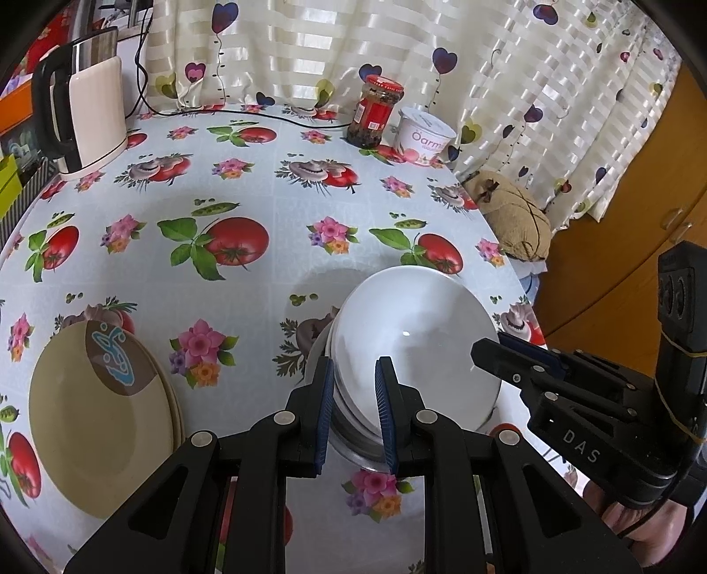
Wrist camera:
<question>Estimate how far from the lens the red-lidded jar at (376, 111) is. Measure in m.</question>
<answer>0.374 m</answer>
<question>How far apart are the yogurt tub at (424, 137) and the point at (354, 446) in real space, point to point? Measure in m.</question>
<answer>0.472 m</answer>
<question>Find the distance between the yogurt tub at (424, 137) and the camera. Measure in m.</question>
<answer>0.409 m</answer>
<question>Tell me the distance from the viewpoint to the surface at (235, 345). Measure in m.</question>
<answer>0.202 m</answer>
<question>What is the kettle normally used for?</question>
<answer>It is used for boiling water.</answer>
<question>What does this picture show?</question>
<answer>A black gripper is in front of a table with a patterned tablecloth, on which there are stacked dishes, a kettle, a jar and a plastic tub, with a curtain behind.</answer>
